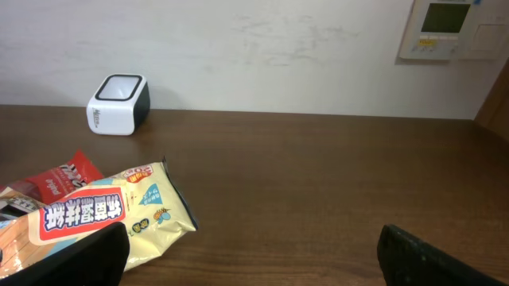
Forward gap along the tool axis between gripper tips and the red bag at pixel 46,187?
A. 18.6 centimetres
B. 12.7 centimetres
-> A
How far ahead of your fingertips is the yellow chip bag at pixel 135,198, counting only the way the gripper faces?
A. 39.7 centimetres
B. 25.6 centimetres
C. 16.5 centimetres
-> C
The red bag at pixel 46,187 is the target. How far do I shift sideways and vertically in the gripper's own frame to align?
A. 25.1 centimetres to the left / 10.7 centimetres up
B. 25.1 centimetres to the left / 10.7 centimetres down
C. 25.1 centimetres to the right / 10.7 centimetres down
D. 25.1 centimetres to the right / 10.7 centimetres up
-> B
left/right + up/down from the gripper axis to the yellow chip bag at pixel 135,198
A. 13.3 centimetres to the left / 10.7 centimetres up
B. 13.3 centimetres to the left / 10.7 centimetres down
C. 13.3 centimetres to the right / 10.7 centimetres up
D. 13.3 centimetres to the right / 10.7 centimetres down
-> B
